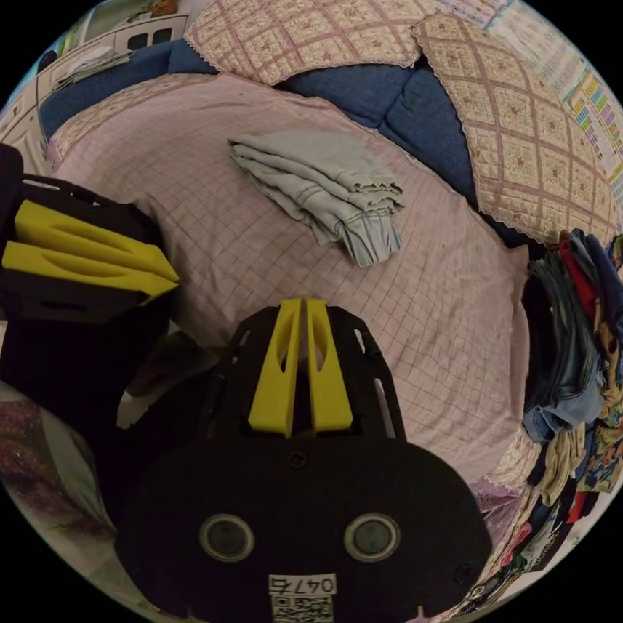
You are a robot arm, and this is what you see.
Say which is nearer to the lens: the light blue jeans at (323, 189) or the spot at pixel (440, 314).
The light blue jeans at (323, 189)
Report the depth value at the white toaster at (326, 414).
Not in frame
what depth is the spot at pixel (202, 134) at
~25.0 centimetres
